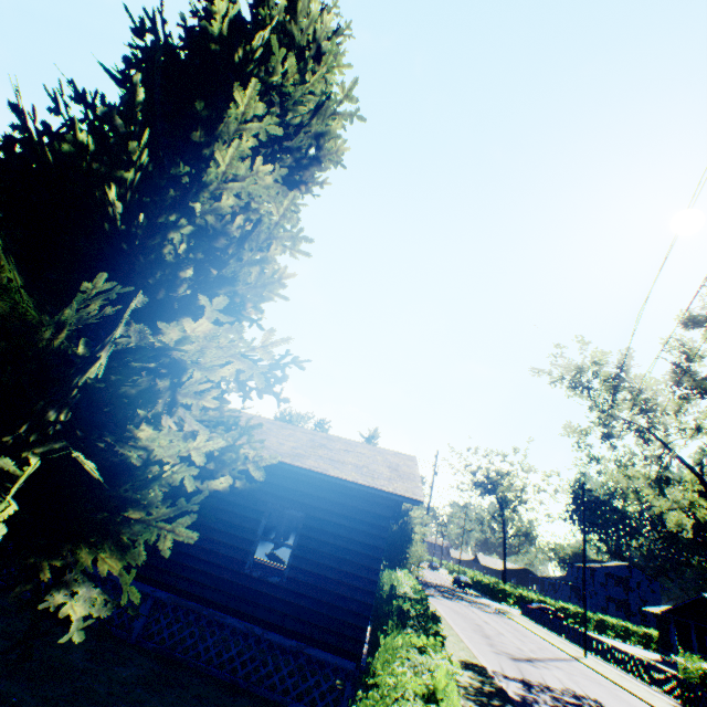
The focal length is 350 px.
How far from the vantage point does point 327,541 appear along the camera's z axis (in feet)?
28.3

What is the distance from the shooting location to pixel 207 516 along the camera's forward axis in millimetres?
7086

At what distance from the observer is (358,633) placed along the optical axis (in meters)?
7.78

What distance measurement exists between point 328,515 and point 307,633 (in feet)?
7.92

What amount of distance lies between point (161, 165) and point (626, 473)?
3310 cm

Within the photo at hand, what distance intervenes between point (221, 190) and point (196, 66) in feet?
11.1

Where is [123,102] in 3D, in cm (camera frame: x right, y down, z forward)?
(-407, -444, 624)

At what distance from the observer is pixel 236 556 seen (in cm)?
862

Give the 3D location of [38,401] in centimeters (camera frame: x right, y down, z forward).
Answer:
(-474, 72, 531)

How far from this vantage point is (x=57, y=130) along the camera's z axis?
726cm

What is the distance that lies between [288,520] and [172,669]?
10.8 meters

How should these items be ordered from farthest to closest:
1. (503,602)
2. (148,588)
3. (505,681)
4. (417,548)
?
(503,602) > (417,548) > (505,681) > (148,588)

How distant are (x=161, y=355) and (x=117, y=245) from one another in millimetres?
2280

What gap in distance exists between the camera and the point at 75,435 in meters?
5.73

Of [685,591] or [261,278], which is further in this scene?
[685,591]

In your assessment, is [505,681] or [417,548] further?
[417,548]

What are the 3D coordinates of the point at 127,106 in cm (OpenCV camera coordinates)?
(-408, -446, 639)

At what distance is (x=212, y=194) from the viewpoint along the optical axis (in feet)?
23.7

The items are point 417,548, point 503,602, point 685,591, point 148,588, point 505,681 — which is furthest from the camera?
point 685,591

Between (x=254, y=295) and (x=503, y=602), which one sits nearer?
(x=254, y=295)

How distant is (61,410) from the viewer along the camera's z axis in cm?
470

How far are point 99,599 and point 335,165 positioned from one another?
12.0m

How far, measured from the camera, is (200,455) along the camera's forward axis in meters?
5.78
